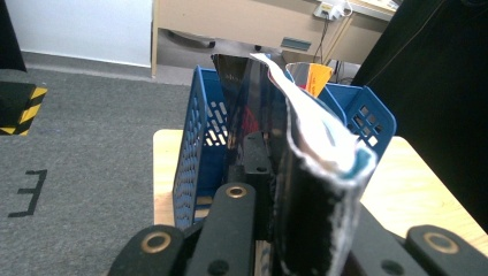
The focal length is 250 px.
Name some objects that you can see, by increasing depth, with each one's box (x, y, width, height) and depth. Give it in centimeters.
- blue plastic basket: [173, 67, 223, 162], 25.6 cm
- black curtain: [352, 0, 136, 231], 150.4 cm

